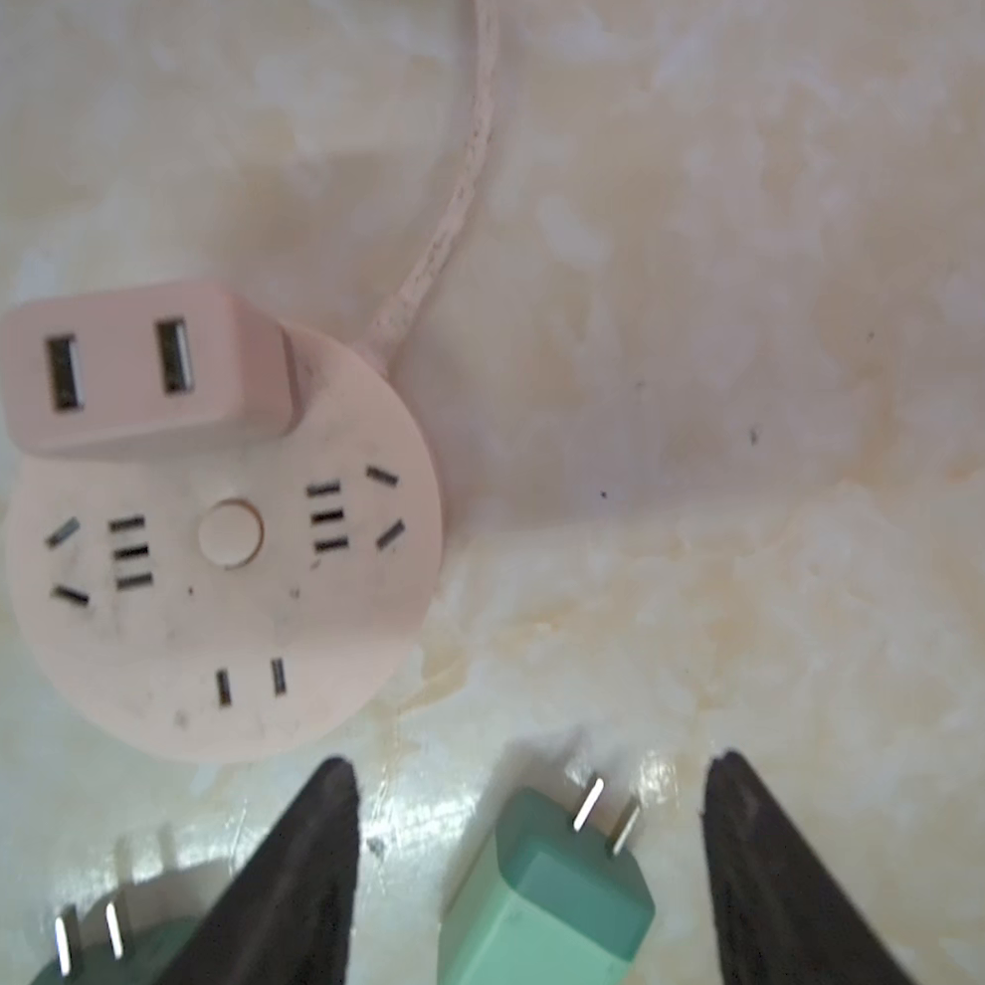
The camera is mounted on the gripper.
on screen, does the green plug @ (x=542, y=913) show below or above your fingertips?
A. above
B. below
B.
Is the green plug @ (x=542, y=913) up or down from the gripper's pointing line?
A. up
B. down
B.
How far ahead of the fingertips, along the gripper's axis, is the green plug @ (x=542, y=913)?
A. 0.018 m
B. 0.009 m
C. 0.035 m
C.
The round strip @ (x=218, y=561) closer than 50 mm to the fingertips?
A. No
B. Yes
A.
